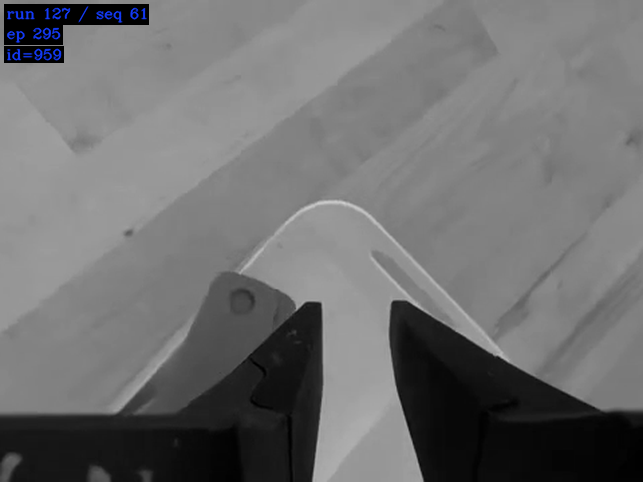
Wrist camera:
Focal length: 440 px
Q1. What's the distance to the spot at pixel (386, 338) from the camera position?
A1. 10.6 inches

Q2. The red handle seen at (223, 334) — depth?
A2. 6.9 inches

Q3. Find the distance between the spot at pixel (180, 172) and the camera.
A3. 9.2 inches

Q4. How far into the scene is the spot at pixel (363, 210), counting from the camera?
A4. 10.4 inches

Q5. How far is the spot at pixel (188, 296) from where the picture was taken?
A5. 9.3 inches

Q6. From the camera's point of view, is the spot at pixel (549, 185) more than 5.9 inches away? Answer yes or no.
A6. yes

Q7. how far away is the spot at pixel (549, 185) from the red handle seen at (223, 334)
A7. 9.9 inches

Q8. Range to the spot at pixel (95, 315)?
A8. 8.7 inches

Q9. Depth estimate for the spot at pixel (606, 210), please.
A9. 12.6 inches

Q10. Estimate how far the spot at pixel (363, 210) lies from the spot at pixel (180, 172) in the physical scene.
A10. 4.3 inches

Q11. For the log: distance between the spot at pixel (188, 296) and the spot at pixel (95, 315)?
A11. 1.8 inches

